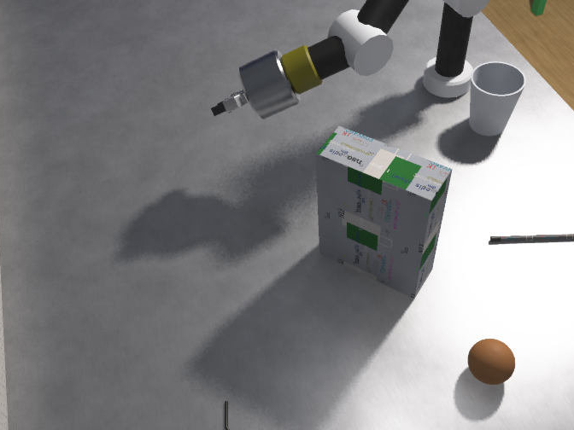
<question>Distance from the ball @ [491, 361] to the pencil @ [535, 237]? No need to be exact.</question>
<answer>25 centimetres</answer>
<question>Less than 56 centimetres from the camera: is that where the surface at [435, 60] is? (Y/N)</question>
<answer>N</answer>
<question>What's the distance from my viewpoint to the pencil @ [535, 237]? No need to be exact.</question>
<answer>96 centimetres</answer>
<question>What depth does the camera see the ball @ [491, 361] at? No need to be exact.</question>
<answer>79 centimetres</answer>
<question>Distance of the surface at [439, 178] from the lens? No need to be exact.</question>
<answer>77 centimetres</answer>
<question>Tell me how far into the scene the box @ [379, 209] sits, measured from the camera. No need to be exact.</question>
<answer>81 centimetres</answer>
